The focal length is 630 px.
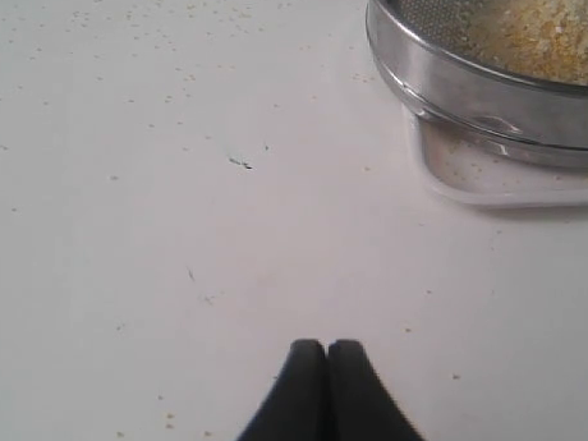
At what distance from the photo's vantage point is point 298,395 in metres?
0.093

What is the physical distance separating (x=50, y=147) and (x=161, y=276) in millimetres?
112

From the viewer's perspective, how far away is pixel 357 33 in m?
0.386

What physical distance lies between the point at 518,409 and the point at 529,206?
9.8 centimetres

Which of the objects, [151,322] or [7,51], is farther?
[7,51]

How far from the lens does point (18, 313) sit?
268 mm

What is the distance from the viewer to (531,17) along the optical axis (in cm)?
32.9

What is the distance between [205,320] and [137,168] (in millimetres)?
102

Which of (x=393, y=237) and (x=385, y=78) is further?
(x=385, y=78)

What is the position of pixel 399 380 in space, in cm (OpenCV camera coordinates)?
(3.9, 6.0, 23.5)

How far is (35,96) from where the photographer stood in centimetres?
36.5

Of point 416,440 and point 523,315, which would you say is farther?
point 523,315

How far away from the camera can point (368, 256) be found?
27.5 centimetres

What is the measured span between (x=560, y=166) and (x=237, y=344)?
0.168m

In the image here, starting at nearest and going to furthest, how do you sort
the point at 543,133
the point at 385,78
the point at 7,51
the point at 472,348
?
the point at 472,348 → the point at 543,133 → the point at 385,78 → the point at 7,51

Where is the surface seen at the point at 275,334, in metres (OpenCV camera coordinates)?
(-0.007, 0.046, 0.252)

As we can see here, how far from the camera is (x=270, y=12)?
40.6 cm

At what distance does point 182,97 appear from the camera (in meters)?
0.356

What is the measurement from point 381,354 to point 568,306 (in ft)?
0.260

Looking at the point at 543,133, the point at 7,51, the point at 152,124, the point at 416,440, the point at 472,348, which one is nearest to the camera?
the point at 416,440

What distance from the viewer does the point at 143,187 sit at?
0.313 metres

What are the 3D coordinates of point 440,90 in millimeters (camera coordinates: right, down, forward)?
(67, -60, 285)

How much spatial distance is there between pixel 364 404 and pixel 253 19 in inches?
13.76
